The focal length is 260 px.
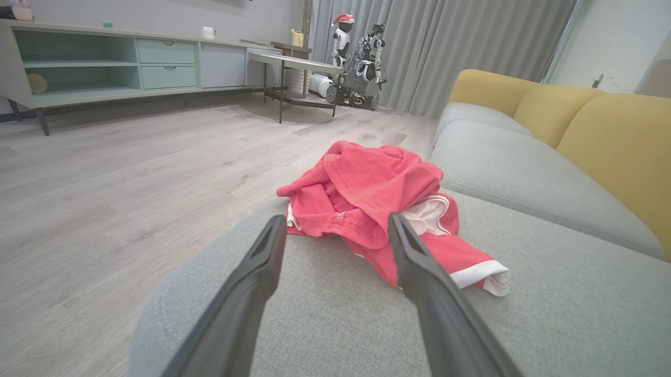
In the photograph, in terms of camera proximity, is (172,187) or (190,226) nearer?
(190,226)

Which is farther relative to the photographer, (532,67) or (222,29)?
(532,67)

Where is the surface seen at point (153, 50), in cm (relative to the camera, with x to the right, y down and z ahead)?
(-111.3, -91.8, 151.2)

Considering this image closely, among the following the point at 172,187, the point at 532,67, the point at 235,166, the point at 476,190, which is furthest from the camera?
the point at 532,67

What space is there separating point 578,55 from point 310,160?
2.603 m

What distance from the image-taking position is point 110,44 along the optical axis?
4.814ft

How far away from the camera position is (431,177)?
0.974ft

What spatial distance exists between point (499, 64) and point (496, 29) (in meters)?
0.388

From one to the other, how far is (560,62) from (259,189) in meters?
3.299

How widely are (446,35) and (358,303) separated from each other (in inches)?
150.78

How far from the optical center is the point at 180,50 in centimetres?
167.3

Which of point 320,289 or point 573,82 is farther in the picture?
point 573,82

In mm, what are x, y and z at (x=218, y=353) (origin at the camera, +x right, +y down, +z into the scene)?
(-26, 34, 56)

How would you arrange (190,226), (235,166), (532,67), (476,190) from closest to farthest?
(476,190), (190,226), (235,166), (532,67)

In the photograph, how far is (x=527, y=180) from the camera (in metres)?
0.675

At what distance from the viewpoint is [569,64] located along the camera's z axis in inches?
89.71

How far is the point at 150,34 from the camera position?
4.740 ft

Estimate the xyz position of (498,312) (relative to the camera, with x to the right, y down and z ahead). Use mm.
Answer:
(161, 112, 248)

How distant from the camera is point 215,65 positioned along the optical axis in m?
1.966

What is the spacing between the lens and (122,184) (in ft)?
3.280

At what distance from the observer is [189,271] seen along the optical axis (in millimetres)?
272

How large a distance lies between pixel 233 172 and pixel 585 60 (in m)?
2.859

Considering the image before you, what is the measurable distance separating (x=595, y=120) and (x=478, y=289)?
1398 mm
